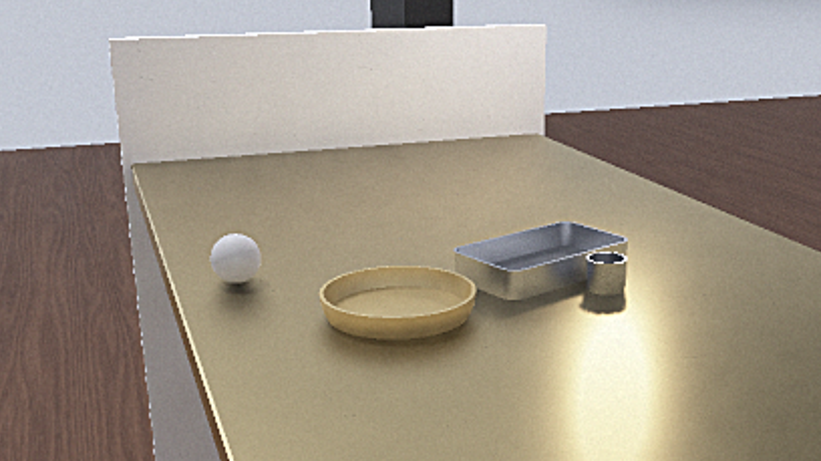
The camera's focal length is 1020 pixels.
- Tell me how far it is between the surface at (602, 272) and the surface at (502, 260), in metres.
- about 0.121 metres
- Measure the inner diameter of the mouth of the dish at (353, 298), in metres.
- about 0.119 metres
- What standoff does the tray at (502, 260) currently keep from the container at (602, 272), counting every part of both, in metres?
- about 0.009 metres
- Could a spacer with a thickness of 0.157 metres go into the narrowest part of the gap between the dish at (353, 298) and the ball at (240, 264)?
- no
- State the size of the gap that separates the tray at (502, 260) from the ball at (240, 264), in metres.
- about 0.168 metres
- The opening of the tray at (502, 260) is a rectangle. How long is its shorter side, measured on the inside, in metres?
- about 0.081 metres
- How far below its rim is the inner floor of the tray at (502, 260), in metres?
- about 0.023 metres
